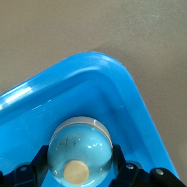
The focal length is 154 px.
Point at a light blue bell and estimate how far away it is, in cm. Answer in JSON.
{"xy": [79, 155], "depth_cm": 12.0}
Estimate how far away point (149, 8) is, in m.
0.14
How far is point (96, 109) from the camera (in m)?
0.15
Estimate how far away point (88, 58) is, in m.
0.11
